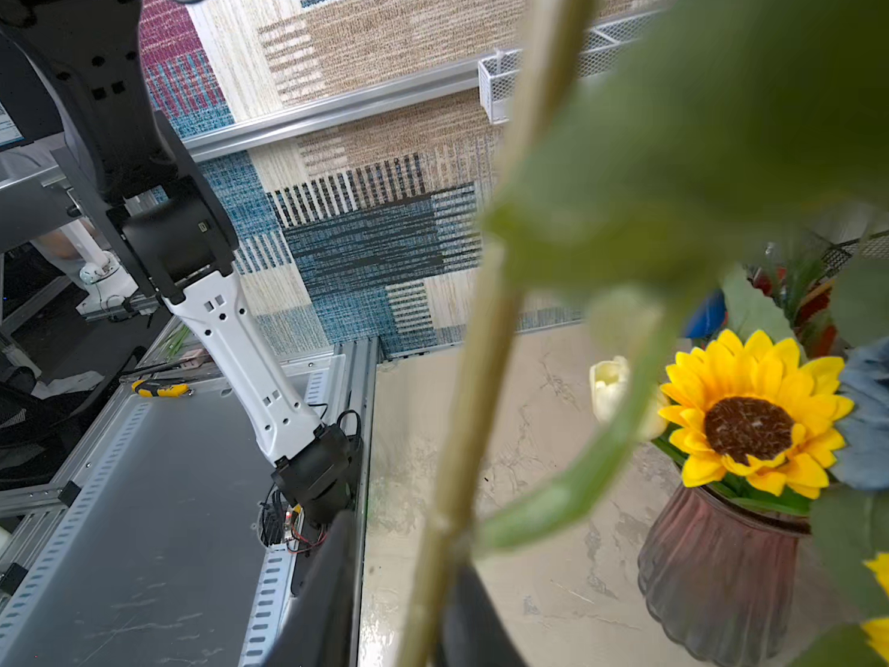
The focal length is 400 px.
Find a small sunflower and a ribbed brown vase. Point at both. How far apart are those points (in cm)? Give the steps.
Small sunflower: pixel (749, 426), depth ≈ 19.7 cm
Ribbed brown vase: pixel (714, 582), depth ≈ 29.3 cm
Gap across the image ≈ 14.4 cm
Depth gap = 29.3 − 19.7 = 9.6 cm
Straight-line distance = √(gap across the image² + depth gap²) = √(14.4² + 9.6²) = 17.3 cm
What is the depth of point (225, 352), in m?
0.375
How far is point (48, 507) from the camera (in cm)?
66.7
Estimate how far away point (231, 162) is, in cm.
61.6
